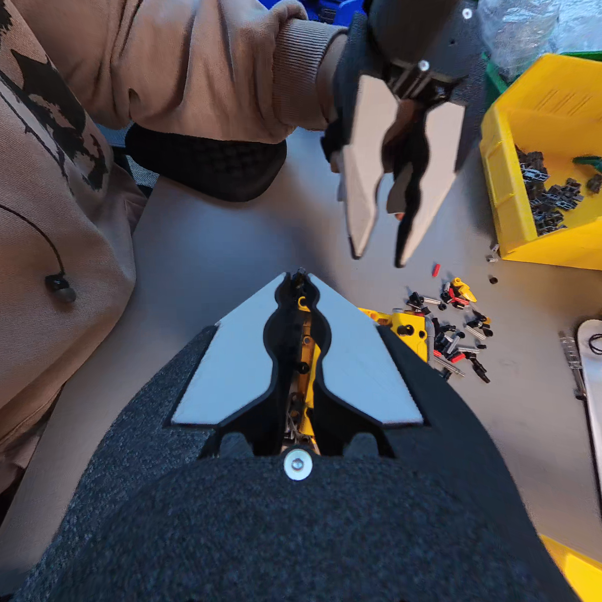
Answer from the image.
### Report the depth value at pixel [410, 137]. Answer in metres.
roughly 0.165 metres

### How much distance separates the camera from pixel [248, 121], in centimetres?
roughly 26.3 centimetres

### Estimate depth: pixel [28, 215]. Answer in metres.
roughly 0.172 metres

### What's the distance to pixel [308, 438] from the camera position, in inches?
roughly 6.1 inches

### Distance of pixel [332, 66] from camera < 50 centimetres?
yes

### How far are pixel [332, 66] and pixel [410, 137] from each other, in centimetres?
roughly 9.7 centimetres

